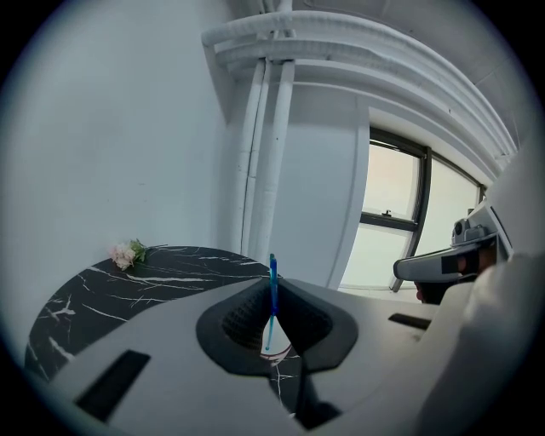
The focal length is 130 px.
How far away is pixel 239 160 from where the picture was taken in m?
0.775

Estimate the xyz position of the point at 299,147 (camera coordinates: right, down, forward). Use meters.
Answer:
(0.213, -0.530, 0.905)

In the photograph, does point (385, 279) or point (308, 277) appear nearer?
point (308, 277)

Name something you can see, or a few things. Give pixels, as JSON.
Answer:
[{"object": "star stick", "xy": [272, 271]}]

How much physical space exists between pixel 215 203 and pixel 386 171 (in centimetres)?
173.2

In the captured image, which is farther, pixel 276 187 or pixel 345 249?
pixel 345 249

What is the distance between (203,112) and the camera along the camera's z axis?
2.259ft

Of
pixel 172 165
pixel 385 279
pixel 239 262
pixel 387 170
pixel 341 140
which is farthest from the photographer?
pixel 385 279

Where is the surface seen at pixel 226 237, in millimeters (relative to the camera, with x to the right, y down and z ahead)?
(-405, 184, 1136)

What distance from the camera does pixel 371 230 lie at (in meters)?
1.180

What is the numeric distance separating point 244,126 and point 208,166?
403 millimetres

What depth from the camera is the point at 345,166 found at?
85.9cm

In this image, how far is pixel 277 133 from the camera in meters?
0.692

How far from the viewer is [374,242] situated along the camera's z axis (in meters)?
1.194

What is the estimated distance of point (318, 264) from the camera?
1.035 m

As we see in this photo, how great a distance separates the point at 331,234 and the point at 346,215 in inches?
7.54

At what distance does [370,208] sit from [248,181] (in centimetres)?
125.4

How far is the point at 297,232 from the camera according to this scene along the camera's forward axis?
102.3 centimetres
